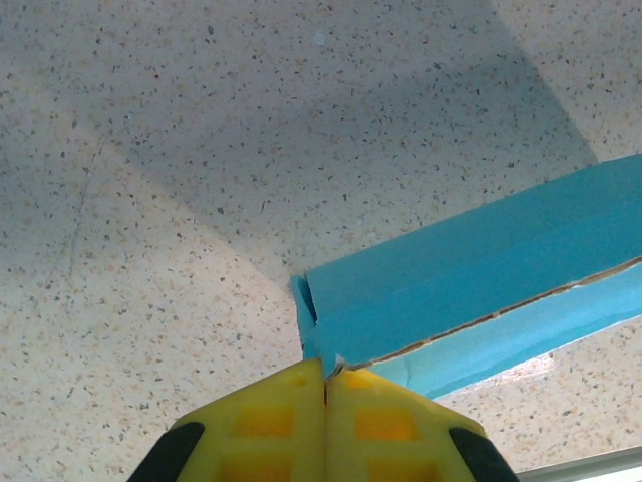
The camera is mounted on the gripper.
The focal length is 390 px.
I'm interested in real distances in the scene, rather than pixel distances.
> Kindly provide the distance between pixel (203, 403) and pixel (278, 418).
18.0 centimetres.
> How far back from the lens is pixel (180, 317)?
22.7 centimetres.
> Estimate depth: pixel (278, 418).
7.1 centimetres.
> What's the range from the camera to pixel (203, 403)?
22.8 centimetres.
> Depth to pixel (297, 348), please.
23.1 centimetres.
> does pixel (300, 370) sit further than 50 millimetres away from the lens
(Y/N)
Y.
